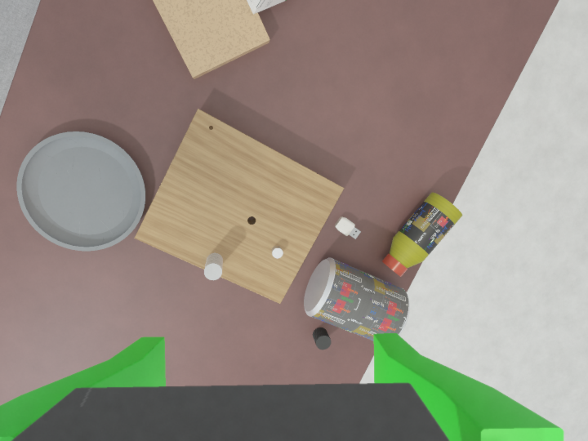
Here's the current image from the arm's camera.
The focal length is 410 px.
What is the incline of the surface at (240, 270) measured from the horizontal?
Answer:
0 deg
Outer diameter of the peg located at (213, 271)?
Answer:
0.8 in
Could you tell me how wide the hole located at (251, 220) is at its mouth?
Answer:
0.4 in
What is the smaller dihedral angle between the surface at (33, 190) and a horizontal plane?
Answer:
29 deg
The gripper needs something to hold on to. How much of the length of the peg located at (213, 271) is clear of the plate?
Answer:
1.5 in
